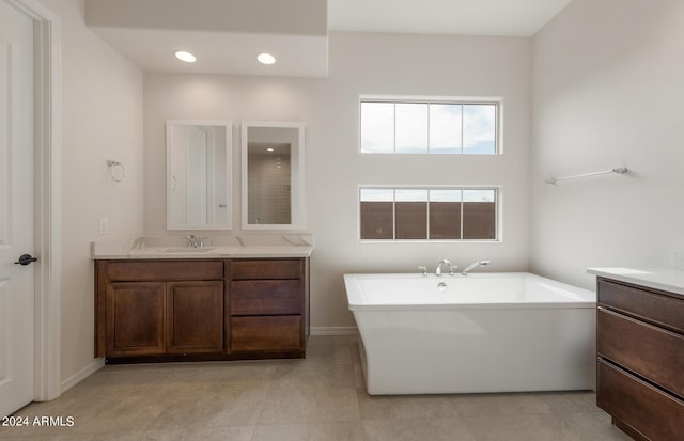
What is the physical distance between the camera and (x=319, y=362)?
2297 mm

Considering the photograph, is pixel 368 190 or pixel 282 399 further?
pixel 368 190

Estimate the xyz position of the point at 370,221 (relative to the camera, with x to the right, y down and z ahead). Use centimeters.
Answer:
(28, 1, 299)

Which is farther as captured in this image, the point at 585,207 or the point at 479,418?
the point at 585,207

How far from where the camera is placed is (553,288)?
233cm

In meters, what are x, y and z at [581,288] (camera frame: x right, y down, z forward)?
(1.82, 0.52, 2.29)

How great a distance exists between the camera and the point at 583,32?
2.33 m

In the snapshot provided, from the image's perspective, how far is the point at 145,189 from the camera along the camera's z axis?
2781 millimetres

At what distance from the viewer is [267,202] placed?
112 inches

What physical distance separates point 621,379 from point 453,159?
2.02 metres

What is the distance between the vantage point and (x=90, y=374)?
2129 mm

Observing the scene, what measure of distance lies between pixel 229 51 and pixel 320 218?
1557mm

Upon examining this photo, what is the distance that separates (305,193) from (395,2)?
1.77 meters

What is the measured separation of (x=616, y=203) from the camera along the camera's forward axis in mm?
2057

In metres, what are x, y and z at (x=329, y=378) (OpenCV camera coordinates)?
(-0.08, 1.08, 2.06)

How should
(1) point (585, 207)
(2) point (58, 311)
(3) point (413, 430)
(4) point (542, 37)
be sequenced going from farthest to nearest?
(4) point (542, 37), (1) point (585, 207), (2) point (58, 311), (3) point (413, 430)

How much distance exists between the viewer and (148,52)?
241cm

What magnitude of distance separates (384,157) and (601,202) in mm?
1700

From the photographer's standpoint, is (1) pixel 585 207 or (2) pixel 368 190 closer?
(1) pixel 585 207

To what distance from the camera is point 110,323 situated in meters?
2.18

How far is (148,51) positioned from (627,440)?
3931mm

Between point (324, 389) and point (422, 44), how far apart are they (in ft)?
10.1

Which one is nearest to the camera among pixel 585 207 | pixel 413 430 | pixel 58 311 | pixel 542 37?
pixel 413 430
